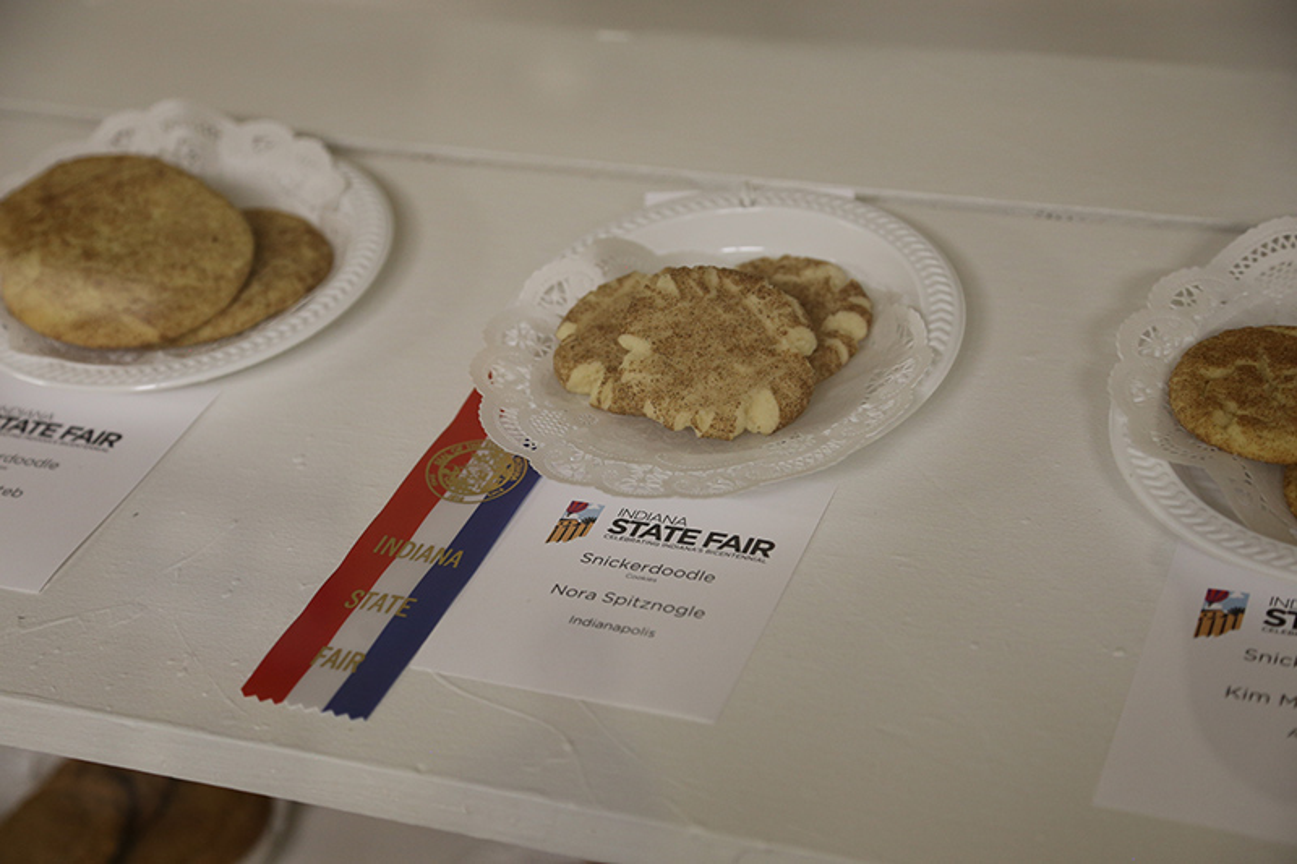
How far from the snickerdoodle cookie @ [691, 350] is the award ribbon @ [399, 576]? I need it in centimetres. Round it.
About 14 cm

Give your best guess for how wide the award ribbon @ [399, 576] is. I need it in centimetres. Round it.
About 4 cm

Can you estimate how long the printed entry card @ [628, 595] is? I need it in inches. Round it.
About 6 in

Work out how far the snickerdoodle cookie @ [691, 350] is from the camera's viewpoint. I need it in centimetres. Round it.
About 59 cm

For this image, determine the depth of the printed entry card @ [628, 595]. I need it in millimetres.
About 553 mm

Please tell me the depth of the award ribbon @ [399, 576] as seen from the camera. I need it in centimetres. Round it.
About 57 cm

